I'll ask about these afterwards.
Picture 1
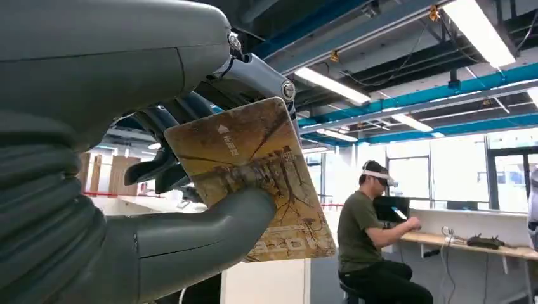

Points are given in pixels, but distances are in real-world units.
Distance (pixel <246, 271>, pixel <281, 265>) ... 9 cm.
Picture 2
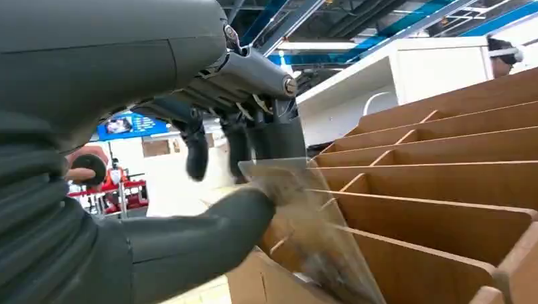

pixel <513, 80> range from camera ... 16 cm.
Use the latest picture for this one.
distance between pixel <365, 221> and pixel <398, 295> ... 5 cm.
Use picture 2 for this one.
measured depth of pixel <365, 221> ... 15 cm.
